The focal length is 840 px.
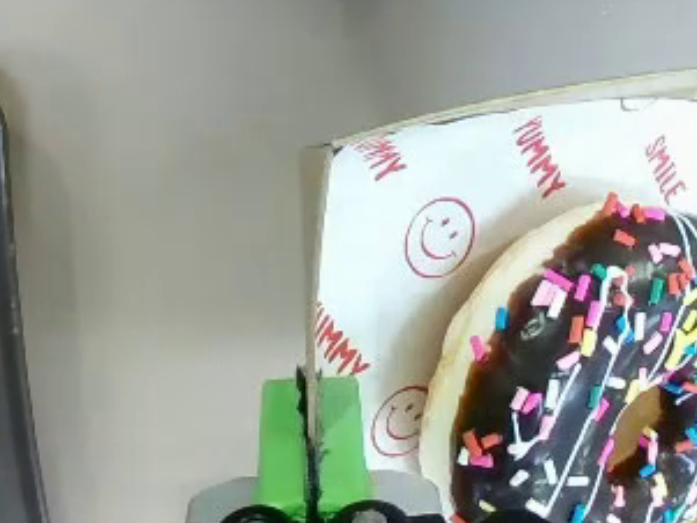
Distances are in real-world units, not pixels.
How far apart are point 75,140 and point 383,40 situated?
0.137 meters

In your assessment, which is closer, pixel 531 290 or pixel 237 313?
pixel 531 290

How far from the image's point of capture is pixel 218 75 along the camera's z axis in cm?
33.9

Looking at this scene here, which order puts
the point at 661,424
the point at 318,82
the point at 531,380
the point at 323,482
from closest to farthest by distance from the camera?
the point at 323,482 < the point at 531,380 < the point at 661,424 < the point at 318,82

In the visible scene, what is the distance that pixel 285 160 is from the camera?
0.353 m

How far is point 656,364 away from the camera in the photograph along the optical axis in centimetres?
17.0

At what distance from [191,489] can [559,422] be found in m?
0.264

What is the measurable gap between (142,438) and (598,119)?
10.92 inches

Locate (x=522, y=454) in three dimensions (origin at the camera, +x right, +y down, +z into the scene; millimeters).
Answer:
(34, 38, 160)

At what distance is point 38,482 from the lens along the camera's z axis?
0.367m

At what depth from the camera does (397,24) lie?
1.130ft

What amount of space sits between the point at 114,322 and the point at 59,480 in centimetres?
8.7

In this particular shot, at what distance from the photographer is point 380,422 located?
0.171 meters

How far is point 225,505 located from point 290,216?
25.2cm

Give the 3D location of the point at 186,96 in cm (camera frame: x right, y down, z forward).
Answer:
(-6.7, -6.8, 33.9)

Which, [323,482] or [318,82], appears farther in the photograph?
[318,82]

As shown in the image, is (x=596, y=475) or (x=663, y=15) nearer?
(x=596, y=475)

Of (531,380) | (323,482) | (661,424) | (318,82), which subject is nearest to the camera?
(323,482)

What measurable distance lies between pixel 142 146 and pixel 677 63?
0.247 metres

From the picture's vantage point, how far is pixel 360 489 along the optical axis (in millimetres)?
115

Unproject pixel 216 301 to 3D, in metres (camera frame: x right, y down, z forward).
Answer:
(-0.057, 0.018, 0.364)

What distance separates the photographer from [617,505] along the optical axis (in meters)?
0.180

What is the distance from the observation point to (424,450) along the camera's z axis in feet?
0.562
